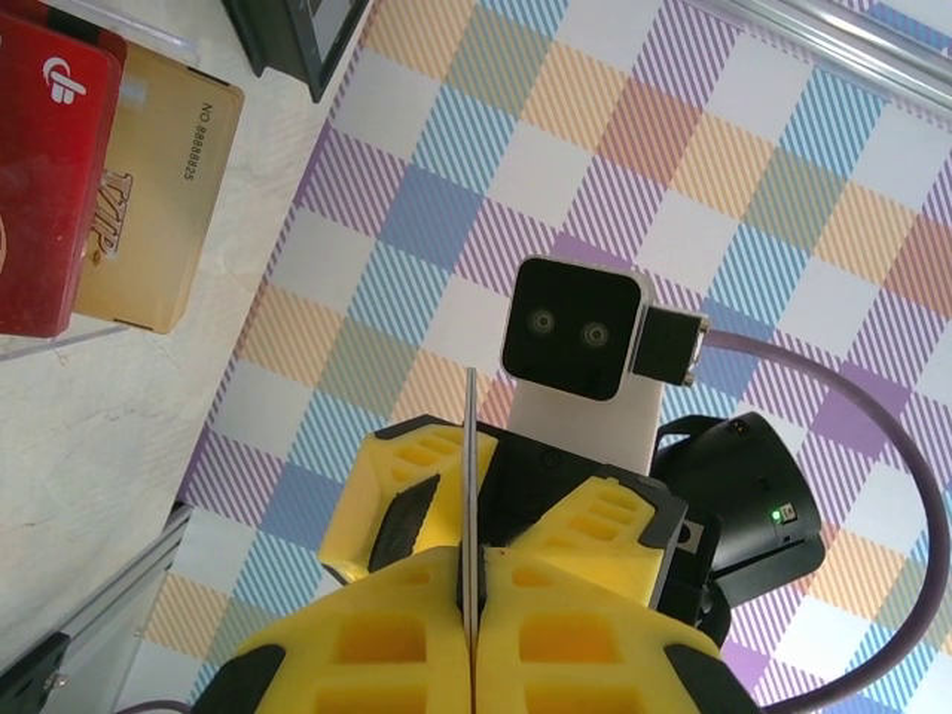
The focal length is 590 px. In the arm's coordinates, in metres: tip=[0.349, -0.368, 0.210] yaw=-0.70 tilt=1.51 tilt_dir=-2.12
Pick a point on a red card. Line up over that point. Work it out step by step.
Red card: pixel (57, 81)
Where the gripper would land: left of the image
Offset right in the image ~ 0.040 m
Offset up in the image ~ -0.083 m
Image right, in the arm's axes = (cos(yaw), sin(yaw)) = (cos(-0.70), sin(-0.70)) = (0.765, -0.644)
Image up, in the arm's axes = (-sin(yaw), cos(yaw)) = (0.644, 0.765)
Move = offset right * image right + offset up * image up = 0.040 * (0.765, -0.644) + (-0.083) * (0.644, 0.765) = (-0.023, -0.089) m
Target = tip + move = (0.349, -0.368) + (-0.023, -0.089) = (0.326, -0.457) m
Distance to move = sqrt((-0.023)**2 + (-0.089)**2) = 0.092 m
Lined up before the move (within 0.02 m)? 0.092 >= 0.02, so no
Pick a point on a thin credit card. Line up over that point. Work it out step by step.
Thin credit card: pixel (176, 115)
Where the gripper would land: left of the image
Offset right in the image ~ 0.041 m
Offset up in the image ~ -0.115 m
Image right, in the arm's axes = (cos(yaw), sin(yaw)) = (cos(-0.70), sin(-0.70)) = (0.765, -0.644)
Image up, in the arm's axes = (-sin(yaw), cos(yaw)) = (0.644, 0.765)
Move = offset right * image right + offset up * image up = 0.041 * (0.765, -0.644) + (-0.115) * (0.644, 0.765) = (-0.043, -0.114) m
Target = tip + move = (0.349, -0.368) + (-0.043, -0.114) = (0.306, -0.482) m
Distance to move = sqrt((-0.043)**2 + (-0.114)**2) = 0.122 m
Lined up before the move (within 0.02 m)? 0.122 >= 0.02, so no
